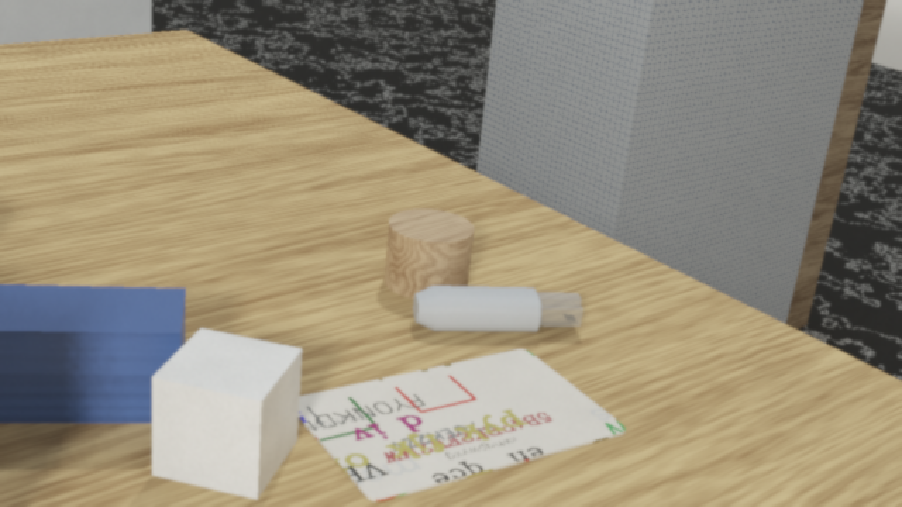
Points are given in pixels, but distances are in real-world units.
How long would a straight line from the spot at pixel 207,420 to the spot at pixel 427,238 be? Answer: Approx. 0.134 meters
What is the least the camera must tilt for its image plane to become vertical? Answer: Approx. 23°
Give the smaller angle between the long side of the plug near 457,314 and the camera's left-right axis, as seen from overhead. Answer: Approx. 10°
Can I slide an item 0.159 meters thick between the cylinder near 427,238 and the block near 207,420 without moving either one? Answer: No
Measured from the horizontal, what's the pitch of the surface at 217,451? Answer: Approx. 90°
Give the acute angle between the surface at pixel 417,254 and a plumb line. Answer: Approx. 0°
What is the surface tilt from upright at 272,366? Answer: Approx. 90°
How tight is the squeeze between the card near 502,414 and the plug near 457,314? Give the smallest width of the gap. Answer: Approx. 0.010 meters
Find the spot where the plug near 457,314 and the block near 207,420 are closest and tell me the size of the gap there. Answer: Approx. 0.078 meters
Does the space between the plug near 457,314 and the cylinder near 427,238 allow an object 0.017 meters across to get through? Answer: No
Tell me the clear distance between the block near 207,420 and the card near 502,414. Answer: Approx. 0.005 meters
